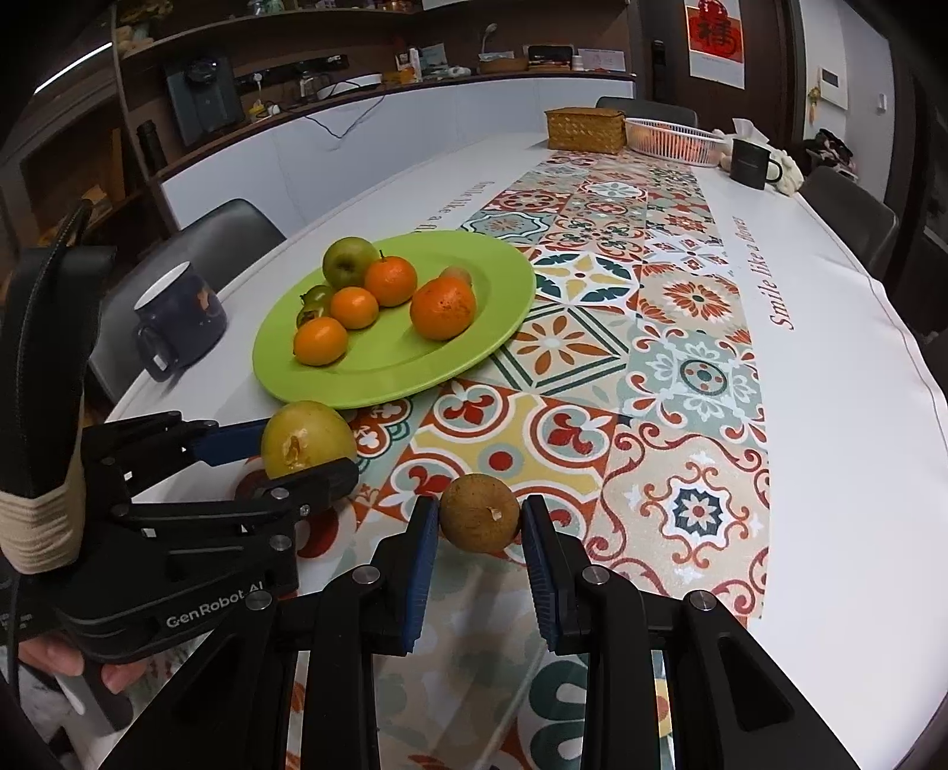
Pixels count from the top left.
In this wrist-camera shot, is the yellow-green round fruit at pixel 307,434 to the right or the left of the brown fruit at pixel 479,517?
left

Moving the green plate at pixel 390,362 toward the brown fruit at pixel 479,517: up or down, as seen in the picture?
down

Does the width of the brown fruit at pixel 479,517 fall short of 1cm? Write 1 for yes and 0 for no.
0

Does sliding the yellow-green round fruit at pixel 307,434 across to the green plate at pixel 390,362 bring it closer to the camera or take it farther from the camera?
farther

